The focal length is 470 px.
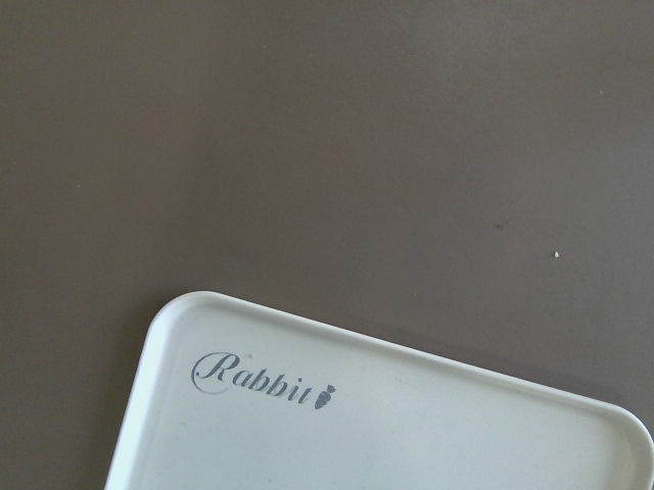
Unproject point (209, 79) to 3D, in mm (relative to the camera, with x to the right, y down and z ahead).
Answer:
(-74, -103, 295)

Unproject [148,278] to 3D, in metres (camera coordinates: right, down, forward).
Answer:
(-0.112, 0.022, 0.295)

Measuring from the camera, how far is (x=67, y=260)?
29.7 cm

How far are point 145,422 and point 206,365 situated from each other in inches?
2.01

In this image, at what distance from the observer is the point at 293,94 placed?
29.3 cm

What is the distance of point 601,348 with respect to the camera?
11.23 inches

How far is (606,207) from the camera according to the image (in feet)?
0.937

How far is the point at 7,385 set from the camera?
297 millimetres

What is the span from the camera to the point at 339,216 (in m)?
0.291

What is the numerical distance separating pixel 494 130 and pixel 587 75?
6.5 cm

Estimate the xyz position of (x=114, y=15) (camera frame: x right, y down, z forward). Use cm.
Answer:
(-13.5, -14.4, 29.7)

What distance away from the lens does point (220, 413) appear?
0.291 m

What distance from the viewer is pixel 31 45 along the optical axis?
0.299m

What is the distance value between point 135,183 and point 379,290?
6.55 inches

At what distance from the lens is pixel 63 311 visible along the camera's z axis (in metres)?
0.297

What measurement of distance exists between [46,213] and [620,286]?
1.173 feet

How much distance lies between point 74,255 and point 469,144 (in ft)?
0.838

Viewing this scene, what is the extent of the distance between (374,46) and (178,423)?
262 mm
